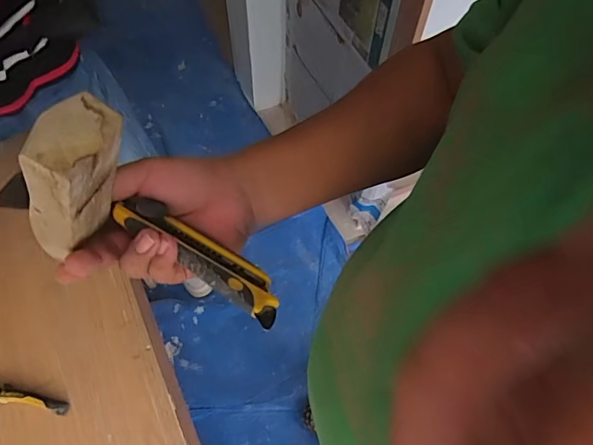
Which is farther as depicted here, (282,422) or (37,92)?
(282,422)

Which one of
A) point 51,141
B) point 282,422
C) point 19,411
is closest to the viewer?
point 51,141

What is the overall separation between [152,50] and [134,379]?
4.711ft

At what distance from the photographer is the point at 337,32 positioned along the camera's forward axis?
111.1 cm

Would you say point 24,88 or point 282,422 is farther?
point 282,422

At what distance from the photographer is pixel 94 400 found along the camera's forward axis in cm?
70.3

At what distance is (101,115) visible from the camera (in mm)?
237

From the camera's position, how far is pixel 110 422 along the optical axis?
69.4 cm

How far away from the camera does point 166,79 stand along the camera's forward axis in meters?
1.84

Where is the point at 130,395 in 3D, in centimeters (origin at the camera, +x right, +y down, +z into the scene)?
(-25.0, 26.0, 70.9)

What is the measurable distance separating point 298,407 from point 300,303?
0.30 m

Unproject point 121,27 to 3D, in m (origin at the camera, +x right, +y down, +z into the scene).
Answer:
(-0.643, -0.717, 1.725)

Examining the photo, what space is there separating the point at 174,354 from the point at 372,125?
1146 mm

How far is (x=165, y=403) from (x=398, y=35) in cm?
78.9

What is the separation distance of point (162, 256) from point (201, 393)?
1120 millimetres

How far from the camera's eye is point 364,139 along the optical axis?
0.40 meters

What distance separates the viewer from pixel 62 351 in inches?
28.77

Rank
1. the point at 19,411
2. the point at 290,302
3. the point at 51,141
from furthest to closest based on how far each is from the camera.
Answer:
the point at 290,302
the point at 19,411
the point at 51,141

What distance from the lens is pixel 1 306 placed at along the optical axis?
0.77 m

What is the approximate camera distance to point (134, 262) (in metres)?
0.32

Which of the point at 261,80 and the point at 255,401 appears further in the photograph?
the point at 261,80

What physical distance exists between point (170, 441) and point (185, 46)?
1.60 m

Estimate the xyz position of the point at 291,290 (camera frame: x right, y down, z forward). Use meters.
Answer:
(-0.016, 0.211, 1.451)
